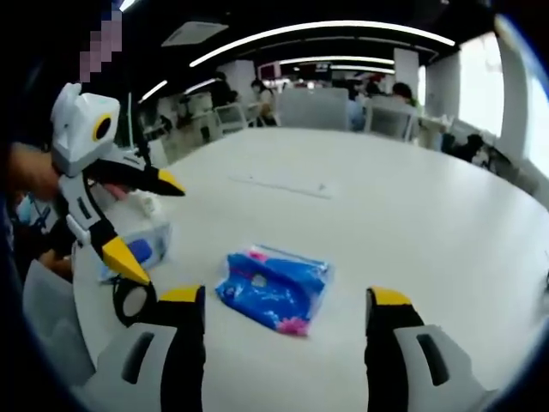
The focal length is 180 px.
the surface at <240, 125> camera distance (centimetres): 241.0
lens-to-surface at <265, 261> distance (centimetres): 25.4
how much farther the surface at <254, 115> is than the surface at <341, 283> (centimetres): 252.4
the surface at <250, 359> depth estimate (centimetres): 14.8
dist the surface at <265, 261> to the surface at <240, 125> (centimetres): 257.9
